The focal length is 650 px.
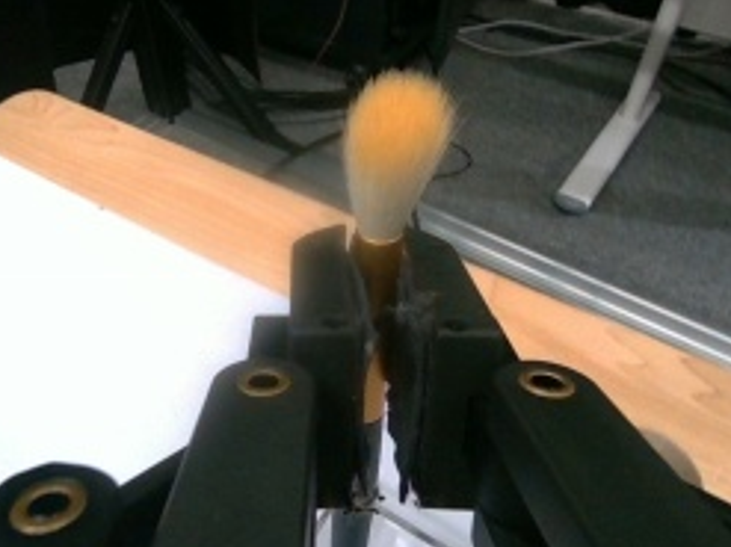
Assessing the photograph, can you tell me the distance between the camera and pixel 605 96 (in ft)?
5.453

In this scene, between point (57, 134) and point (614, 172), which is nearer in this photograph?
point (57, 134)

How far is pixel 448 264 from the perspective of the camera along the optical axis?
94 millimetres

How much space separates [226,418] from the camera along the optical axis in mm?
65

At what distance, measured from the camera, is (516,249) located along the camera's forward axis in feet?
4.150

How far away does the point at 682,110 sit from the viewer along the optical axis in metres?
1.621

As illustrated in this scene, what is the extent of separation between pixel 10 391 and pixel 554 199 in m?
1.223

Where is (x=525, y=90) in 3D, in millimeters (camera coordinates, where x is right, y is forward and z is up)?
(404, 1671, 470)

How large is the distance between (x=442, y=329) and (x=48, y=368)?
308mm

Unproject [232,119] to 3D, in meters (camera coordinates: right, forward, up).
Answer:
(-0.331, 1.564, 0.383)

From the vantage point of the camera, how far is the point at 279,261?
41.4cm

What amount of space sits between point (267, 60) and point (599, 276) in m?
0.997

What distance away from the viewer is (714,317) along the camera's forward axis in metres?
1.210

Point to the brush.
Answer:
[389,178]

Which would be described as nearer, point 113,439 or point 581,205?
point 113,439

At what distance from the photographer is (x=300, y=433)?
0.064 metres

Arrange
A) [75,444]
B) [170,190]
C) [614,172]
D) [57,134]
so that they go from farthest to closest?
1. [614,172]
2. [57,134]
3. [170,190]
4. [75,444]

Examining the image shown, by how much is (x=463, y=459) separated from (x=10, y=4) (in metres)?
1.323
